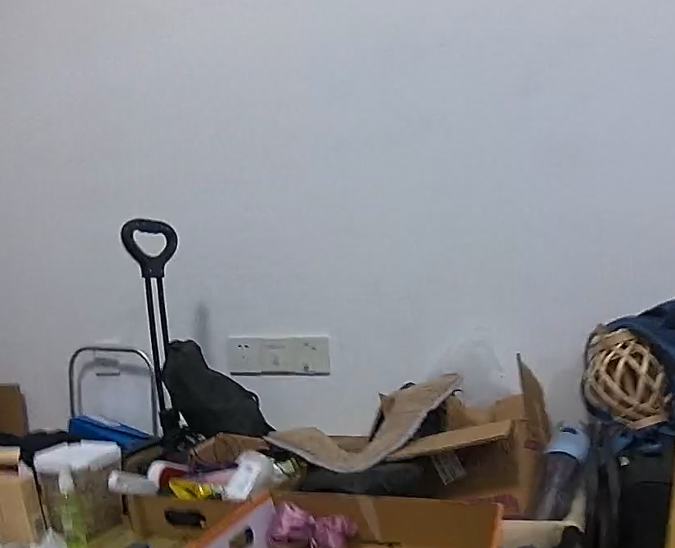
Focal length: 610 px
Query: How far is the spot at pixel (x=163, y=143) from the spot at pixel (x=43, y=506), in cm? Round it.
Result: approx. 99 cm
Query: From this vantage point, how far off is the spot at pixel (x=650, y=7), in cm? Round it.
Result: approx. 119 cm
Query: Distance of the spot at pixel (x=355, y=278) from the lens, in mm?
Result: approx. 1358 mm
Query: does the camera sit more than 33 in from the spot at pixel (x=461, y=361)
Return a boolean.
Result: true
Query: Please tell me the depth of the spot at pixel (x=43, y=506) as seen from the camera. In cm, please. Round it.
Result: approx. 80 cm
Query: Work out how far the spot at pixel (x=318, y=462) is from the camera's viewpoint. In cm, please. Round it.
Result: approx. 91 cm
